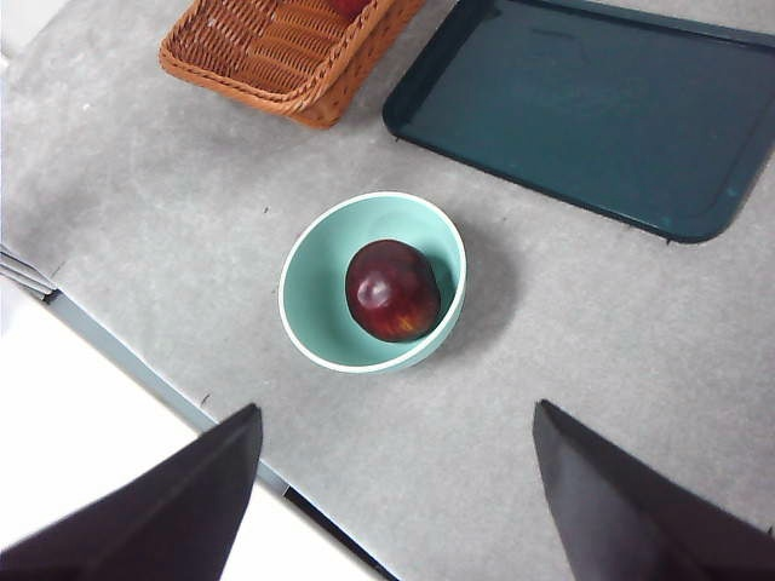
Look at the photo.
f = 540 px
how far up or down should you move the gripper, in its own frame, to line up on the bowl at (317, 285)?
Shift 6.2 cm down.

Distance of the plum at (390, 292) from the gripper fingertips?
Close to 19.8 cm.

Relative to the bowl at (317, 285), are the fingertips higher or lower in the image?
The fingertips are lower in the image.

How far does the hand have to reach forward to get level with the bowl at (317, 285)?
Still 24.8 cm.

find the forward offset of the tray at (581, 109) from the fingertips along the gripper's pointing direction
30.6 cm from the fingertips.

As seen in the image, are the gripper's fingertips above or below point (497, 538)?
The gripper's fingertips appear above point (497, 538) in the image.

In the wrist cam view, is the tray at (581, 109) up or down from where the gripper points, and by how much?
Just 5.0 cm up.

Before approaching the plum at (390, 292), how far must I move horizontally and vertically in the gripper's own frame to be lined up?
Go 0.4 cm left and 4.5 cm down.

